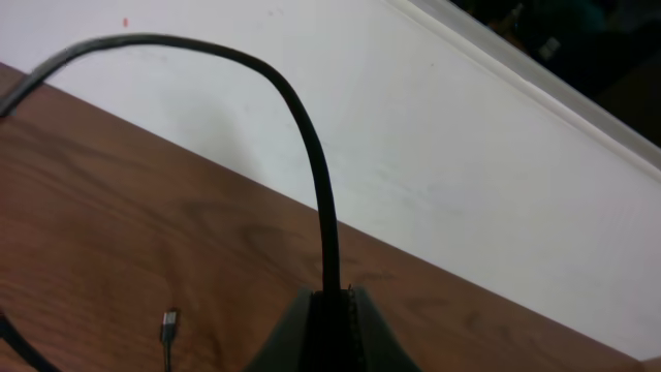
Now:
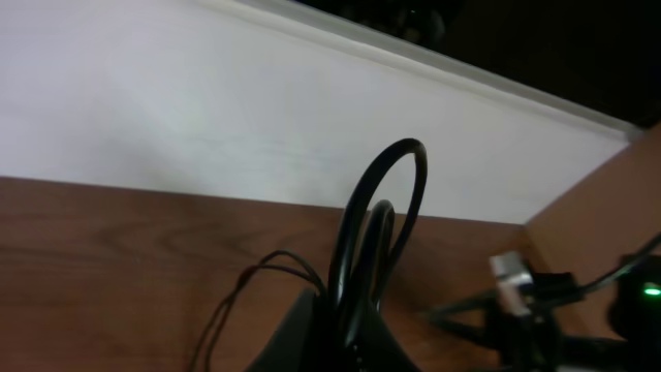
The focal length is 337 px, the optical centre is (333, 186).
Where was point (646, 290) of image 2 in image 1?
out of view
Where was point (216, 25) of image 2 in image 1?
[388, 21]
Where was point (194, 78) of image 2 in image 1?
[342, 72]
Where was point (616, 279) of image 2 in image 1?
moved
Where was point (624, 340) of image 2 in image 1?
moved
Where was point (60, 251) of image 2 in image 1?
[149, 207]
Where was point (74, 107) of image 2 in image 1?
[216, 72]
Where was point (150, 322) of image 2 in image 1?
[205, 315]
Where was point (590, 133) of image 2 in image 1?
out of view
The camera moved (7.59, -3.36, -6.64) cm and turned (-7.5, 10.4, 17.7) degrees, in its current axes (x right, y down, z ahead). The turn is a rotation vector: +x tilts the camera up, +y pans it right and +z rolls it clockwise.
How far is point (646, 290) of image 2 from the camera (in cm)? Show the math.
Same point in image 1: out of view, so can't triangulate
Estimated depth ≈ 25.0 cm
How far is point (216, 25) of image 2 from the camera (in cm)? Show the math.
Same point in image 1: (388, 21)
Lens distortion: small
Without the rotation = (388, 21) rotated by (7.5, -10.4, -17.7) degrees = (265, -38)
Parallax in y = -38 - 25 = -63 px
Pixels from centre = -38 - 186 = -224 px
Depth = (focal length * move down - pixels from centre * move ahead) / parallax = (337 * (-3.36) - (-224) * (-6.64)) / (-63) = (-1132.32 - 1487.36) / (-63) = -2619.68 / (-63) = 41.6 cm
